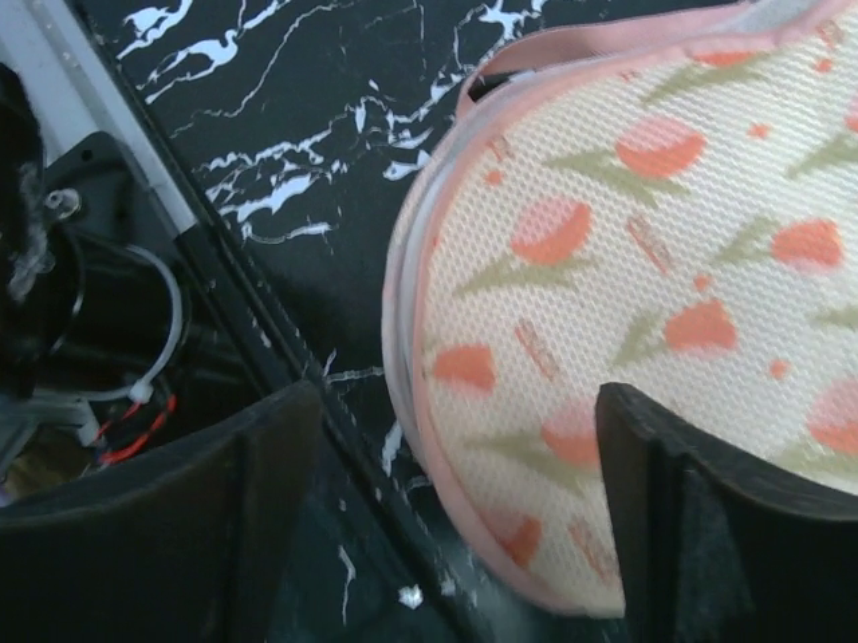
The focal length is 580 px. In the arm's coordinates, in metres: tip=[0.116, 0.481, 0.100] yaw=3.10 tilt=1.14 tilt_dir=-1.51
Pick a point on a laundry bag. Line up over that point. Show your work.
Laundry bag: at (751, 269)
Spot straight below the gripper: (486, 410)
Offset right in the image ≈ 0.087 m
Offset up in the image ≈ 0.045 m
Image right, in the arm's axes = (cos(yaw), sin(yaw)) = (cos(3.10), sin(3.10)) = (-0.999, 0.042)
Image up, in the arm's axes = (-sin(yaw), cos(yaw)) = (-0.042, -0.999)
Move = offset right × image right + offset up × image up = 0.087 × (-0.999, 0.042) + 0.045 × (-0.042, -0.999) = (-0.089, -0.041) m
Goal = tip + move = (0.116, 0.481) + (-0.089, -0.041) = (0.027, 0.440) m
Length of the move = √((-0.089)² + (-0.041)²) = 0.098 m
Lined up already (within 0.02 m)? 0.098 ≥ 0.02, so no
